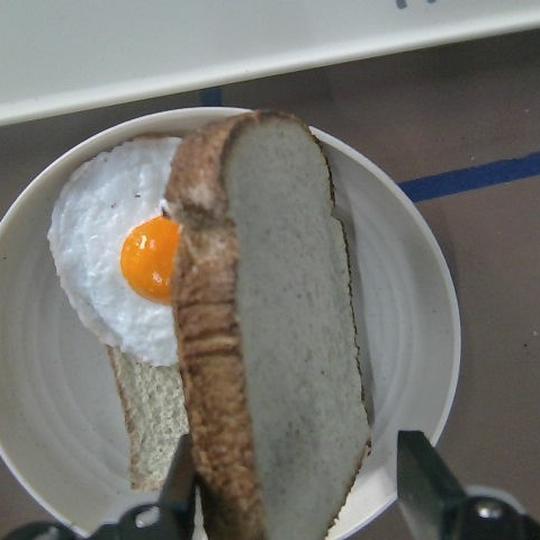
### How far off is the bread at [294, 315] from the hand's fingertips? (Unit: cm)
4.7

